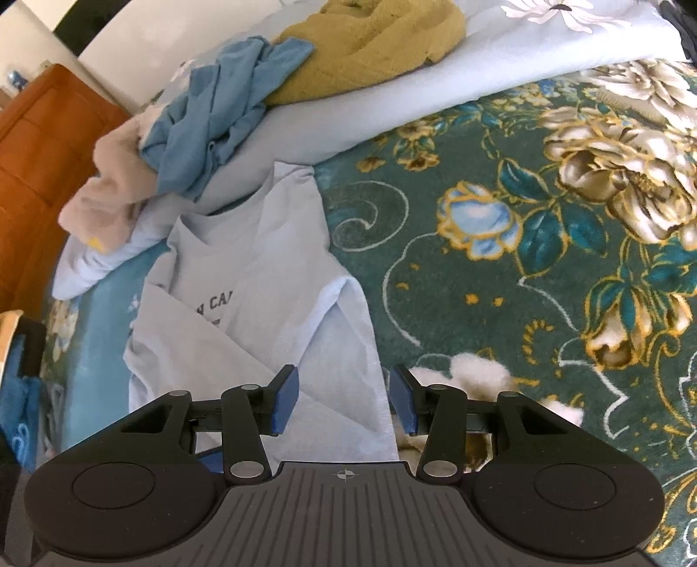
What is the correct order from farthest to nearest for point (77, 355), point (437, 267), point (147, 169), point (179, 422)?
point (77, 355) > point (147, 169) > point (437, 267) > point (179, 422)

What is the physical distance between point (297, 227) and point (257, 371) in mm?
138

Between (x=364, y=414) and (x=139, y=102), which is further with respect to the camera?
(x=139, y=102)

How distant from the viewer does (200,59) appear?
0.959 metres

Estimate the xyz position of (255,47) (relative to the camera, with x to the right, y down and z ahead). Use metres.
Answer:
(-0.141, -0.394, 0.383)

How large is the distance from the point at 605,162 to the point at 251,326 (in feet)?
1.237

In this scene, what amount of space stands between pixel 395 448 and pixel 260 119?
439 mm

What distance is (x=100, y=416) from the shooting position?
372 millimetres

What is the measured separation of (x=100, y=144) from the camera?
1.240 ft

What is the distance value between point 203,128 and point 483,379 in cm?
42.2

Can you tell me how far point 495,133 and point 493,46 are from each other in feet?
0.433

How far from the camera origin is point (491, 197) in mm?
256

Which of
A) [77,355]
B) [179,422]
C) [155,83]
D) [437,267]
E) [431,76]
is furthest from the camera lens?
[155,83]

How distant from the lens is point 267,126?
1.250 ft

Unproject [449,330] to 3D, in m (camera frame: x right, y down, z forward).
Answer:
(0.075, 0.022, 0.224)

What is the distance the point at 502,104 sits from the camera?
293 mm

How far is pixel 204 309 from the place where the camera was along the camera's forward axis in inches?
13.70

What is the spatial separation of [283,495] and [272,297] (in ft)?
0.824

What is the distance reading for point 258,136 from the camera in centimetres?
37.7

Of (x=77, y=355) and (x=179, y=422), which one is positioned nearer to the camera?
(x=179, y=422)

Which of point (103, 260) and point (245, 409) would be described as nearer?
point (245, 409)

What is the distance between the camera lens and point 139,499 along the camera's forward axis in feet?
0.136

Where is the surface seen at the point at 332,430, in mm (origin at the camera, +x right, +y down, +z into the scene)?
(-10, 95, 225)
